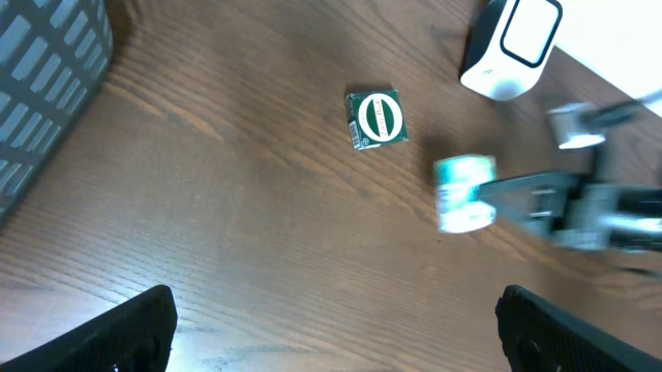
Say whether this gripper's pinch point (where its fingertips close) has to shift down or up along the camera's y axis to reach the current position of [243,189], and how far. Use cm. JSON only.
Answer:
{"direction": "up", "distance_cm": 3.1}

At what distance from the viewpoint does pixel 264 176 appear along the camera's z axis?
369mm

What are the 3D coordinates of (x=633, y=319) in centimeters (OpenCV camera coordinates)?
(49.1, 21.8, 54.5)

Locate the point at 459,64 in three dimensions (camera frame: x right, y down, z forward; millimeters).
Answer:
(178, -173, 471)

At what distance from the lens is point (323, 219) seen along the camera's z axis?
1.267 ft

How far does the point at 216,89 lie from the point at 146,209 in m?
0.143

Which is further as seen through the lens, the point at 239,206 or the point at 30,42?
the point at 239,206

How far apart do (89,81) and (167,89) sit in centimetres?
7.6

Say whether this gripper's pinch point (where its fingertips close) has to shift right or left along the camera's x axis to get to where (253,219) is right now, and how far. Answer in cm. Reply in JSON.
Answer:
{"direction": "left", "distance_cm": 8.5}

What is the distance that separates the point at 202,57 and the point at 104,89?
0.099 meters

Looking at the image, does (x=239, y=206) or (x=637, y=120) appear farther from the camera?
(x=637, y=120)

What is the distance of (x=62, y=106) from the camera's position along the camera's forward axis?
0.252 m

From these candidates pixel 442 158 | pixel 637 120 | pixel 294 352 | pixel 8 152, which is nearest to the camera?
pixel 8 152

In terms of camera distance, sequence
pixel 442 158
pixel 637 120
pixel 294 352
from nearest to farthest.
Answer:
pixel 294 352
pixel 442 158
pixel 637 120

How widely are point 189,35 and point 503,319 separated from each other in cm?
38.5

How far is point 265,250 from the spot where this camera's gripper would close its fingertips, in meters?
0.279

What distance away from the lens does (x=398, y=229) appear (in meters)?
0.417

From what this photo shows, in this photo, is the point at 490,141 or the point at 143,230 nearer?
the point at 143,230

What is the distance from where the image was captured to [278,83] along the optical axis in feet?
1.256

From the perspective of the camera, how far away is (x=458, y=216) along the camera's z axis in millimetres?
339

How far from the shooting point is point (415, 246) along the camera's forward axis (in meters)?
0.423

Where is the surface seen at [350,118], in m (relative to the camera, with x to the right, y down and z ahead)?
(0.020, -0.082, 0.401)

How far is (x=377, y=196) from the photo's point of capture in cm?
41.1

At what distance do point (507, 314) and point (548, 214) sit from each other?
10.45 inches

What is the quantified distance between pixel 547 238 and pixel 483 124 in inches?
8.53

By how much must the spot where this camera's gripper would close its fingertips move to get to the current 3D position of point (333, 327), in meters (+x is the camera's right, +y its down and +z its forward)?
(0.001, 0.125, 0.284)

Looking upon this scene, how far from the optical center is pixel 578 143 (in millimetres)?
300
